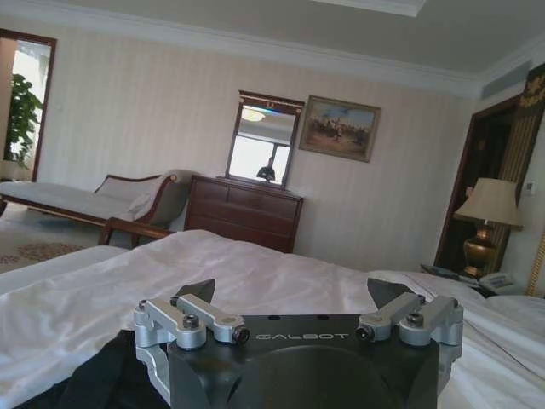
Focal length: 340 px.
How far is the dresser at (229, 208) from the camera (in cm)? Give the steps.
Real size ~ 111.3 cm
Edge pixels: (189, 200), (297, 224)
Apparent size = sqrt((297 - 189)**2 + (224 - 200)**2) = 111 px
Depth = focal length * real size / apparent size = 340 * 111.3 / 111 = 340.9 cm
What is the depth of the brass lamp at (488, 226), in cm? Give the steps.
Real size ~ 55.9 cm
Edge pixels: (482, 178), (493, 257)
Apparent size = sqrt((493 - 482)**2 + (257 - 178)**2) = 80 px
Depth = focal length * real size / apparent size = 340 * 55.9 / 80 = 237.6 cm
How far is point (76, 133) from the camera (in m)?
3.948
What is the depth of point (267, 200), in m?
3.320
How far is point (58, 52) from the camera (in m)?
3.905
